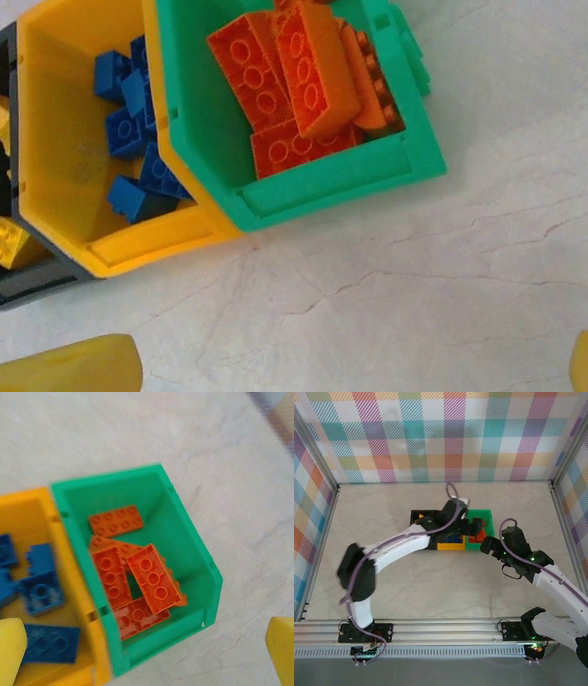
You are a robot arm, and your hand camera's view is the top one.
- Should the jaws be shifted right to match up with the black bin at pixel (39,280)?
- Nope
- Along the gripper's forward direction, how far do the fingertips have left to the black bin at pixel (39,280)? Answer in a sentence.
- Depth-wise, along the approach, the black bin at pixel (39,280) lies in front of the fingers by 0.178 metres.
